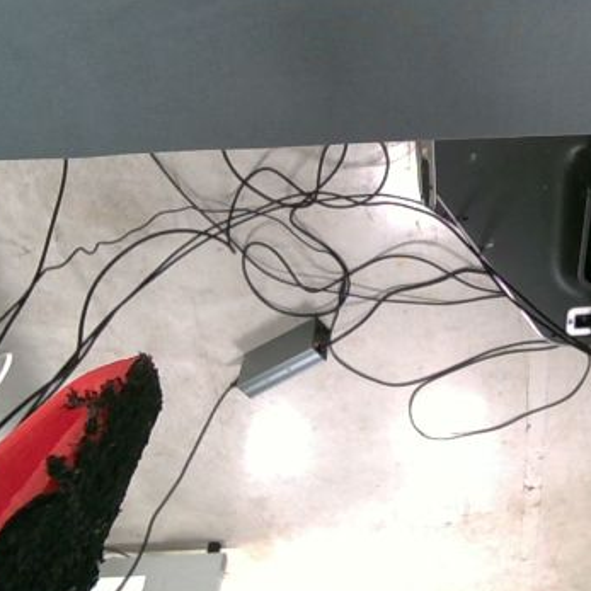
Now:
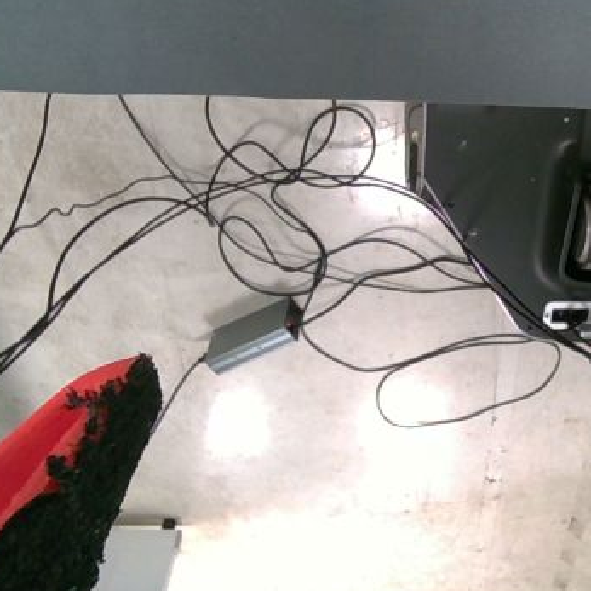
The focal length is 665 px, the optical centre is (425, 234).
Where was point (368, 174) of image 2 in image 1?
[384, 192]
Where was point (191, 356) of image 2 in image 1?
[224, 381]
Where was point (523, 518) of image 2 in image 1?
[566, 525]
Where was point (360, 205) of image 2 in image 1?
[378, 222]
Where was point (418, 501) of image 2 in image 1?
[458, 513]
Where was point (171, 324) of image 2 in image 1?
[202, 351]
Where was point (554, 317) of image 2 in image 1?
[577, 323]
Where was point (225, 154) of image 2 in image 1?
[242, 182]
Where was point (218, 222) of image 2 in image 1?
[241, 248]
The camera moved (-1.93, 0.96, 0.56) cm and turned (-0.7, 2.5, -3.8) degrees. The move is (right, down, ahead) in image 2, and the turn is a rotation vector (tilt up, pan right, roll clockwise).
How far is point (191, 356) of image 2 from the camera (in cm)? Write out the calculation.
Same point in image 1: (224, 381)
Lens distortion: small
With the camera's turn undone = (224, 381) rotated by (0.7, -2.5, 3.8) degrees = (183, 360)
Disparity in x = 183 - 191 = -8 px, too small to triangulate
Depth ≈ 153.1 cm
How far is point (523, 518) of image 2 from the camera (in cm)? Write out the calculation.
Same point in image 1: (566, 525)
Lens distortion: small
With the camera's turn undone = (566, 525) rotated by (0.7, -2.5, 3.8) degrees = (516, 521)
Disparity in x = 516 - 523 = -7 px, too small to triangulate
Depth ≈ 201.7 cm
